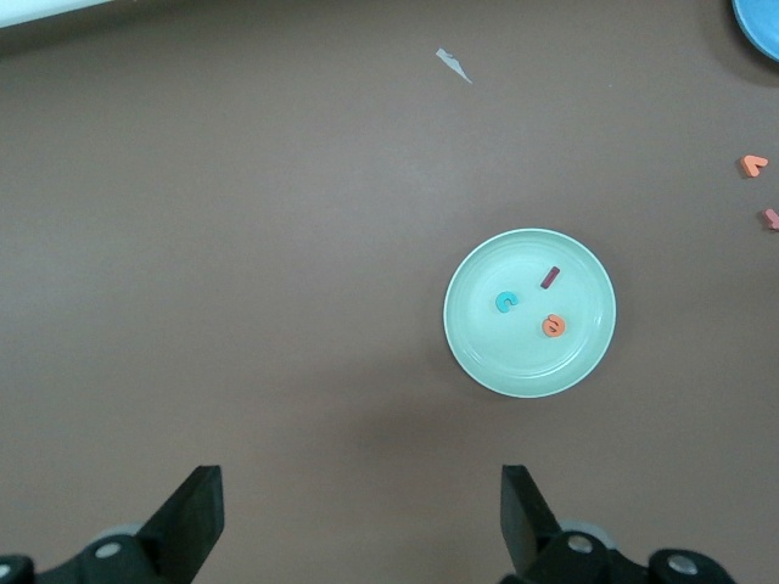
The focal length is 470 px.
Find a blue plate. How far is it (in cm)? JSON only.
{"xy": [499, 307], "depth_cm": 56.2}
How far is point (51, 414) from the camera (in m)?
0.614
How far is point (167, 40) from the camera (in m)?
0.559
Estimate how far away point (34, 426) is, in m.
0.617
